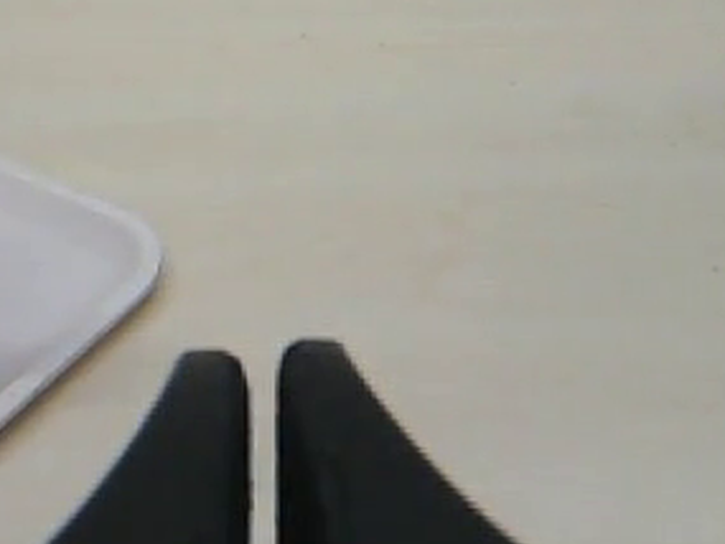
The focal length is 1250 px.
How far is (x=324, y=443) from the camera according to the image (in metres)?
0.096

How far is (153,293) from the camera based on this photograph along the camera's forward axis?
416 mm

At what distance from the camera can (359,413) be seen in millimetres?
102

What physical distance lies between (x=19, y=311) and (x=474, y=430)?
149 mm

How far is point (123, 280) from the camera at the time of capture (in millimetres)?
419

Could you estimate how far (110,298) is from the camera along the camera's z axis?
0.408 m

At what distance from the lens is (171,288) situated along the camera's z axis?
419mm

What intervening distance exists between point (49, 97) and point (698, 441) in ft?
0.927

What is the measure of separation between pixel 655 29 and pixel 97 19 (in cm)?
25.4

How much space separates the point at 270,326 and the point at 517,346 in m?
0.078

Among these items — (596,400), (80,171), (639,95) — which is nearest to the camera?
(596,400)

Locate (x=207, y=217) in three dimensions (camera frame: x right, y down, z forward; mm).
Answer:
(-56, -19, 449)

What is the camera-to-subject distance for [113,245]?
433 mm

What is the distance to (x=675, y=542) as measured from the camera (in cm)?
35.4

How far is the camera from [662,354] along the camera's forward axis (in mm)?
411

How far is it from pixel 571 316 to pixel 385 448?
0.332 meters

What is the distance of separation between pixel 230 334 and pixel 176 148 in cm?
10.9

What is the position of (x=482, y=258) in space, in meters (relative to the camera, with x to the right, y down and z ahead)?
(0.041, -0.005, 0.442)

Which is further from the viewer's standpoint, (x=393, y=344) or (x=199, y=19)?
(x=199, y=19)

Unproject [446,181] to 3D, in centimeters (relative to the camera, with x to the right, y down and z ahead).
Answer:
(3.1, -3.4, 47.7)

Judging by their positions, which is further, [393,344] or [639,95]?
[639,95]

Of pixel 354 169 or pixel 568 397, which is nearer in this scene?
pixel 568 397

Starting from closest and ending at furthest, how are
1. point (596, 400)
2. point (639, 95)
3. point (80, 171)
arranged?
1. point (596, 400)
2. point (80, 171)
3. point (639, 95)
